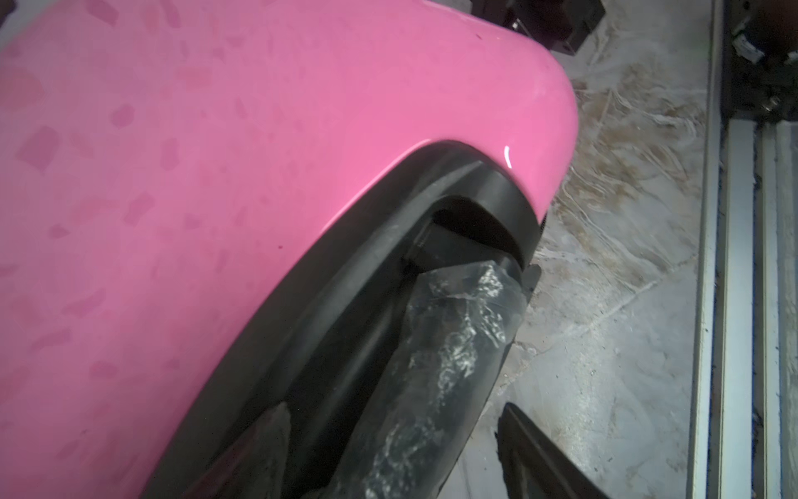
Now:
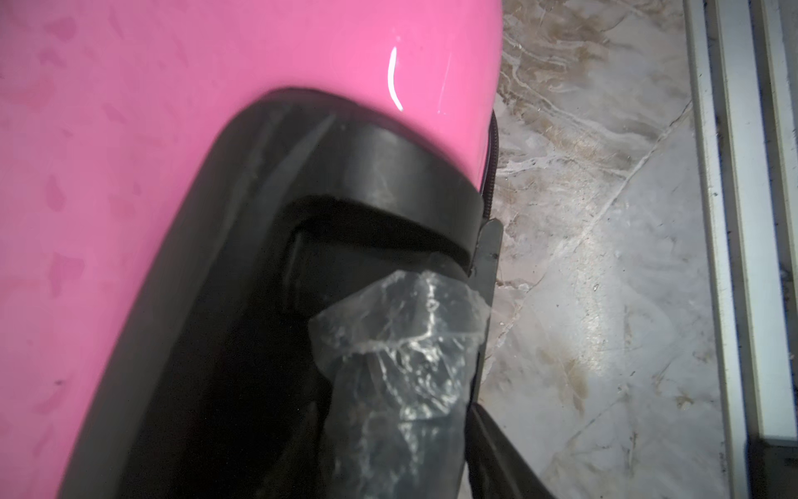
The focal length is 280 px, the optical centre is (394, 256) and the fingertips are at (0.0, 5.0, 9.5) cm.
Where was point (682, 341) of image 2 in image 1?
[659, 445]
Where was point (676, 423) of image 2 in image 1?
out of view
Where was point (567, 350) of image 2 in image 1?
[557, 418]
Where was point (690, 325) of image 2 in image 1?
[668, 433]
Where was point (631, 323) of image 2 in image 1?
[617, 414]
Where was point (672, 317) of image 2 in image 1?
[653, 421]
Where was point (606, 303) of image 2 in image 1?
[599, 389]
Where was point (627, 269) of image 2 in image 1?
[622, 366]
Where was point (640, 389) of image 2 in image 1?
[614, 476]
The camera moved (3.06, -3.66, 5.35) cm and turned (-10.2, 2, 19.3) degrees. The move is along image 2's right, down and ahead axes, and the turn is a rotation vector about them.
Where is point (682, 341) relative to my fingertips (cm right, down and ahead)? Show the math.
Same point in image 1: (659, 445)
Lens distortion: small, but non-square pixels can throw off triangulation
Estimated depth ≈ 22.1 cm
Right of the camera ≈ 22.8 cm
Down from the camera ≈ 6.2 cm
From the fingertips = (right, down, depth) - fingertips = (22.8, 6.2, 22.1) - (0.0, 5.0, 9.5) = (22.8, 1.2, 12.6) cm
Between the fingers? no
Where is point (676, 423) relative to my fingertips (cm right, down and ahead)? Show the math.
Same point in image 1: out of view, so can't triangulate
Estimated depth ≈ 21.7 cm
Right of the camera ≈ 21.9 cm
Down from the camera ≈ 12.1 cm
From the fingertips = (right, down, depth) - fingertips = (21.9, 12.1, 21.7) - (0.0, 5.0, 9.5) = (21.9, 7.1, 12.2) cm
Between the fingers? no
